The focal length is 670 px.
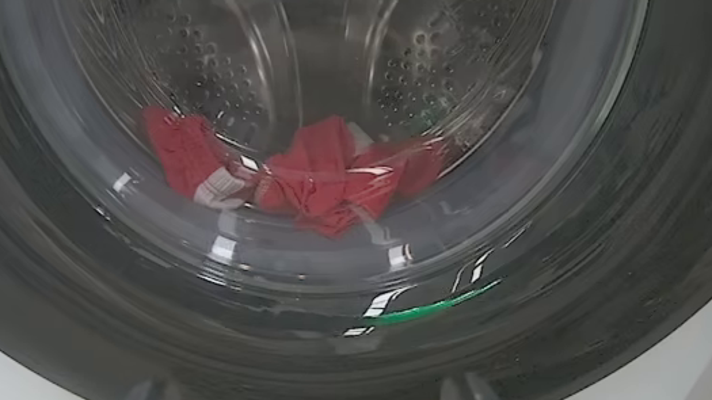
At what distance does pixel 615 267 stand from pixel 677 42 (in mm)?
119

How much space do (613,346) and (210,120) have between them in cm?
27.3

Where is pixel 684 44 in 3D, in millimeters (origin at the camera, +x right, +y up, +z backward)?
(158, 74, -345)

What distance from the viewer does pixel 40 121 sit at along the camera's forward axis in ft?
1.20

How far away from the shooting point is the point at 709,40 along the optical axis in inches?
13.40

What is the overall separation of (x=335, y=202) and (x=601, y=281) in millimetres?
168

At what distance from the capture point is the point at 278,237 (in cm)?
42.9

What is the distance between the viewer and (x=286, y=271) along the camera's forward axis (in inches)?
16.51

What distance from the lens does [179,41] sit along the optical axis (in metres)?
0.40

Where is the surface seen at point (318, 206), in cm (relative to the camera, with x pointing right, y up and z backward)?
(-2.5, -0.5, -43.5)

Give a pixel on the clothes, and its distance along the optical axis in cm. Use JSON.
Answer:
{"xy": [305, 175], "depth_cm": 43.7}

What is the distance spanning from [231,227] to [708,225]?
275 mm

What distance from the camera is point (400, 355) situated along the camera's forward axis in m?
0.40

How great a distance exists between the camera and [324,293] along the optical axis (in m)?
0.42

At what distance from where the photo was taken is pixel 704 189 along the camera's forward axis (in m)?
0.36
